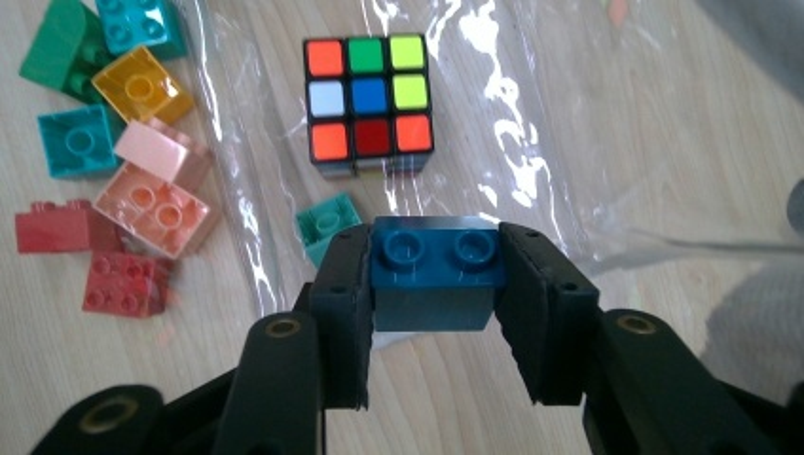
Prompt: i need the depth for the blue brick at pixel (78, 133)
(A) 5.8cm
(B) 20.5cm
(C) 10.9cm
(D) 3.1cm
Response: (B) 20.5cm

Prompt: What would you say the width of the blue brick at pixel (78, 133) is?
(A) 3.5cm
(B) 6.3cm
Response: (A) 3.5cm

